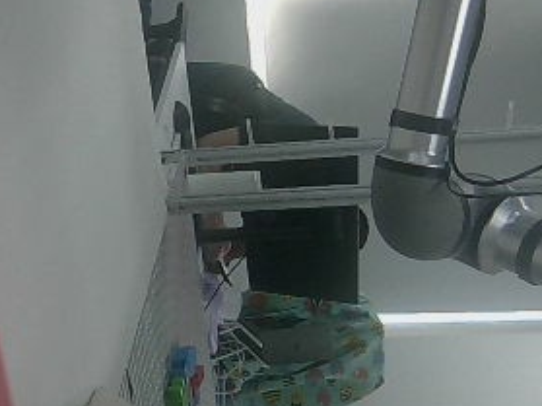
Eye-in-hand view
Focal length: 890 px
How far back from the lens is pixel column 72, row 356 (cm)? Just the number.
100.5
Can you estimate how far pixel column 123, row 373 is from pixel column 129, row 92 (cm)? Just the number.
44.4
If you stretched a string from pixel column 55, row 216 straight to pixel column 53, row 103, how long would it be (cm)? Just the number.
12.9
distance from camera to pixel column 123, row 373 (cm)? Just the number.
126.1
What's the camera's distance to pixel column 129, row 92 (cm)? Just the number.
140.3
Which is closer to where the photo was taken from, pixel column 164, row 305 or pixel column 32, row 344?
pixel column 32, row 344
